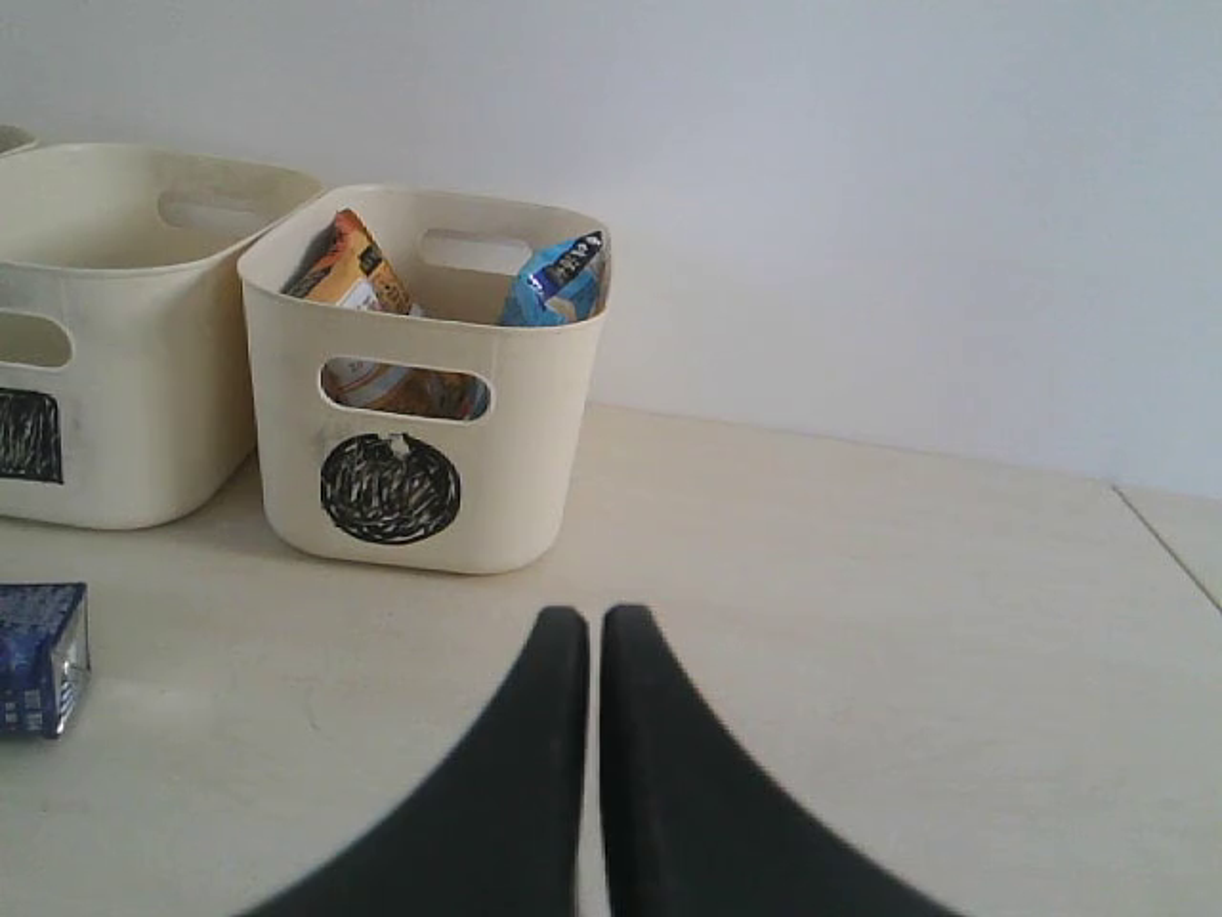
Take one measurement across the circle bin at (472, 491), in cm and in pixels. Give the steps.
True span ≈ 15.7 cm
Edge pixels: (250, 358), (584, 400)
Span in the image = √((584 − 250)² + (400 − 358)²) = 337 px
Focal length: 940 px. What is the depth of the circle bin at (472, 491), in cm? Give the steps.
Distance from the camera = focal length × true span / span in the image = 940 × 15.7 / 337 = 43.8 cm
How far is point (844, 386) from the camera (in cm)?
68.4
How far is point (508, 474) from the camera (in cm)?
45.5
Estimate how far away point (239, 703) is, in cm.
38.9
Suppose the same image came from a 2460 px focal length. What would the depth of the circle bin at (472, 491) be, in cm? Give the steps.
Distance from the camera = focal length × true span / span in the image = 2460 × 15.7 / 337 = 114.6 cm
